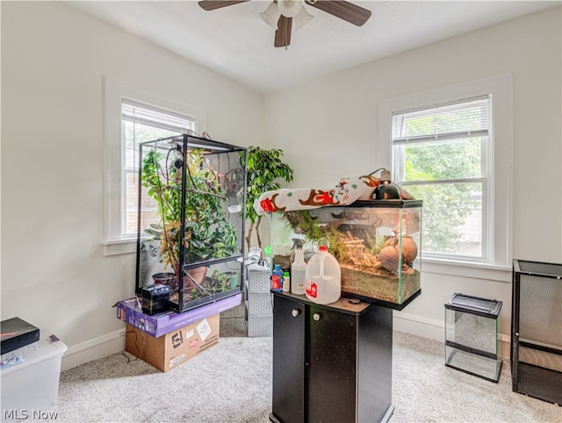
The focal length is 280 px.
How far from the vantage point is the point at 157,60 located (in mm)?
2555

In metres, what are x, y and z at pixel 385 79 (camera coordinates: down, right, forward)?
(-1.30, 1.03, 2.78)

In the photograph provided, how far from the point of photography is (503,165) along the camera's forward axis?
222 cm

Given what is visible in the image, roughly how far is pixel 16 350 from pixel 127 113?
5.91 feet

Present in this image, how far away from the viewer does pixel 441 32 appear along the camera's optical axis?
236 centimetres

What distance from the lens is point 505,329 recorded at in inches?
88.3

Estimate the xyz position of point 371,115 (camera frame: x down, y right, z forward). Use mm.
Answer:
(-976, 922, 2857)

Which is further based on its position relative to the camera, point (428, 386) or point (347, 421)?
point (428, 386)

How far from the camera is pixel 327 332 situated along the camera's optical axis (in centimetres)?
134

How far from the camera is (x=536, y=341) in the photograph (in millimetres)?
1989

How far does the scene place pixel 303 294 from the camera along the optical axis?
4.75 ft

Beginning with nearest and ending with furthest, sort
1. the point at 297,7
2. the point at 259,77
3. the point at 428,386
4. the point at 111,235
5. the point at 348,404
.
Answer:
the point at 348,404, the point at 297,7, the point at 428,386, the point at 111,235, the point at 259,77

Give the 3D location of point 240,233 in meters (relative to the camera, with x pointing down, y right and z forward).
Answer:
(0.21, -0.38, 2.60)

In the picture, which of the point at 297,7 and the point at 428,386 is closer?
the point at 297,7

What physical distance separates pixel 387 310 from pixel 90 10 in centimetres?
289

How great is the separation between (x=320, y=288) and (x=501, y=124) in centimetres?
209

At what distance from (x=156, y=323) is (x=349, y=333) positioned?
138 centimetres

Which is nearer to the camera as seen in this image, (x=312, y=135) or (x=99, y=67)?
(x=99, y=67)

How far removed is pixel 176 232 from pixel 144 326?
71 centimetres

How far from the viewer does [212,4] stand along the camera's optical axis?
1.68m

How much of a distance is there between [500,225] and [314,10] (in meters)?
2.21

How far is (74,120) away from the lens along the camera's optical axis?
205 cm

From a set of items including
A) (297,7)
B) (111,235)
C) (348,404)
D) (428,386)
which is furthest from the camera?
(111,235)
